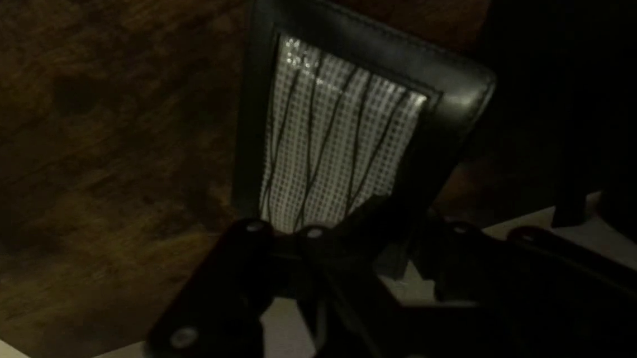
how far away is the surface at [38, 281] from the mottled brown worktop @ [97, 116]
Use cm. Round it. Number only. 20
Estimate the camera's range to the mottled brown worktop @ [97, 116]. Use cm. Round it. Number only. 26
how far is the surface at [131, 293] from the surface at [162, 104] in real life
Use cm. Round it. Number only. 20
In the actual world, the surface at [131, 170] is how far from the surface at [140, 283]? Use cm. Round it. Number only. 12
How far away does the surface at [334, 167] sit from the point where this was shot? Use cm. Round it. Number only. 16
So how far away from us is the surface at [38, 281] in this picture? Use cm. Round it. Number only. 36
